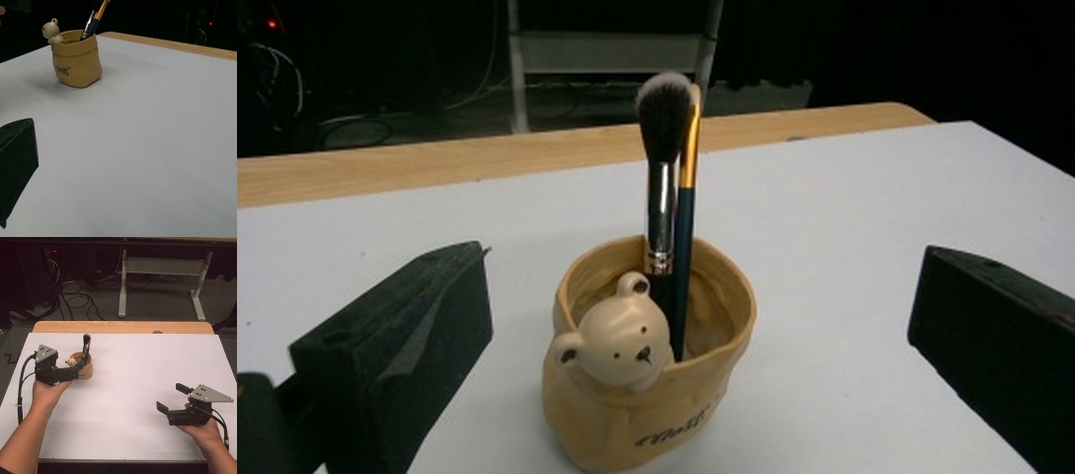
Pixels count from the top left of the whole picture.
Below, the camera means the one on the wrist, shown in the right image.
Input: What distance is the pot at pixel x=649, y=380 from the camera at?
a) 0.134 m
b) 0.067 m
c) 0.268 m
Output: a
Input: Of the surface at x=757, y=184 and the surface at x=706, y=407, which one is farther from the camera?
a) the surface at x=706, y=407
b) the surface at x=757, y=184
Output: b
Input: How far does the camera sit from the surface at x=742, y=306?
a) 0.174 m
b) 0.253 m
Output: a
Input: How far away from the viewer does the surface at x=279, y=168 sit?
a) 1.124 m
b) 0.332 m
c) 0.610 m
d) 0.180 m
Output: b
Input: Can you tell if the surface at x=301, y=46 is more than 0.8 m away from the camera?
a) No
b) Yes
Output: b
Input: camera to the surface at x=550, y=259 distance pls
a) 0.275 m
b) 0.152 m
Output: a
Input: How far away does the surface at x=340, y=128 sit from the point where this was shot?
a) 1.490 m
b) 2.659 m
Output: a
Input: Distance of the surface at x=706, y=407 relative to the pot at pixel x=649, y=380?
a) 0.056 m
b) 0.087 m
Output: a
